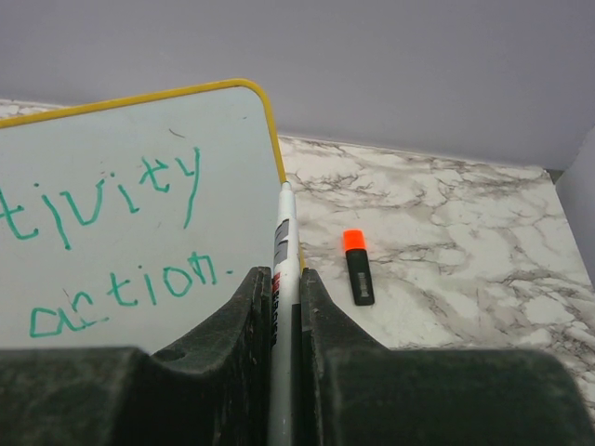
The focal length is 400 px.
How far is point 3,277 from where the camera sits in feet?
0.973

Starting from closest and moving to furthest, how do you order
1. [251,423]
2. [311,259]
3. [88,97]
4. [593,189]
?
[251,423] < [311,259] < [593,189] < [88,97]

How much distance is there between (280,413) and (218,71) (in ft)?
2.044

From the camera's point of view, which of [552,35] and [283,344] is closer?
[283,344]

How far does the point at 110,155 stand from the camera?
0.307m

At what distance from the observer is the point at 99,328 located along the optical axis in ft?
1.060

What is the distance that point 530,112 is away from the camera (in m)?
0.600

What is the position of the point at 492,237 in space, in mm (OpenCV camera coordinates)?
(269, 20, 549)

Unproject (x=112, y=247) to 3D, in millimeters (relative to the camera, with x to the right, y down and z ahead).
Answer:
(-145, 19, 317)

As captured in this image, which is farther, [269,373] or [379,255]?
[379,255]

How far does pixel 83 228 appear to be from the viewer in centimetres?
30.9

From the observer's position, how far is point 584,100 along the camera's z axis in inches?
22.52

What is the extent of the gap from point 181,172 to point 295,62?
35.7 centimetres

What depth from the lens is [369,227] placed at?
555 millimetres

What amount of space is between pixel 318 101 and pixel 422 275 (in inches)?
12.71

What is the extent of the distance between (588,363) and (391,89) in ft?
1.437

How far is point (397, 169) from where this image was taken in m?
0.639

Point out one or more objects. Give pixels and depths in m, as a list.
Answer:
- orange cap (354, 240): 0.518 m
- white pen (283, 228): 0.166 m
